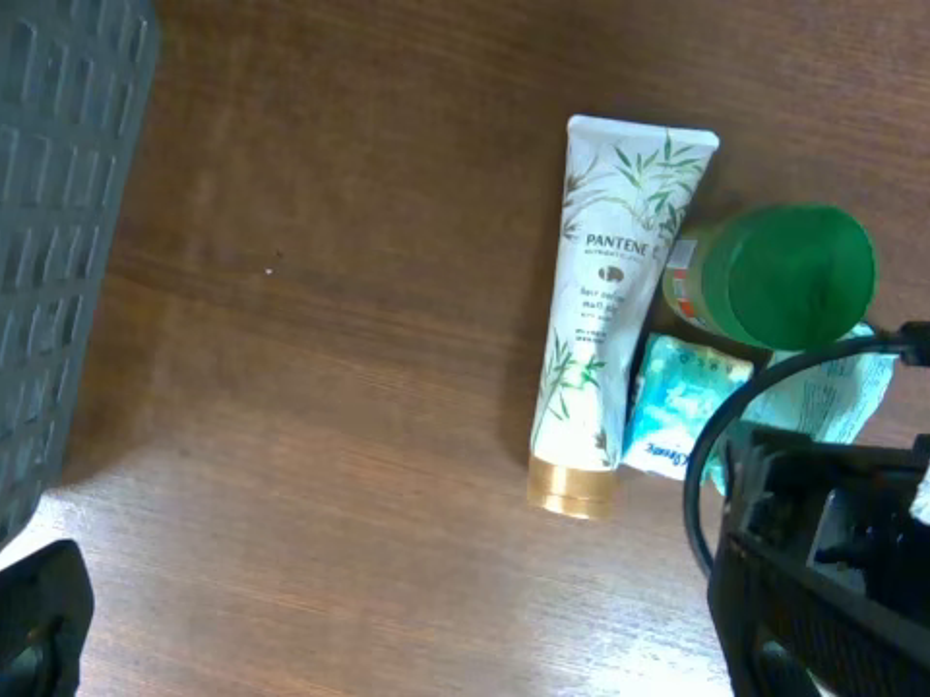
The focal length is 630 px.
Could you tell me the width of the green-lidded jar? Answer in metres. Tell me briefly.
The physical width of the green-lidded jar comes out to 0.06 metres.
camera to the green-lidded jar distance pls
Answer in metres. Tell me briefly.
The range from the camera to the green-lidded jar is 0.27 metres.
Tell me how far it is between the green-lidded jar @ x=772, y=272 and the tube @ x=638, y=163. Answer in metres. Tell me briefly.
From the green-lidded jar @ x=772, y=272 to the tube @ x=638, y=163 it is 0.09 metres.
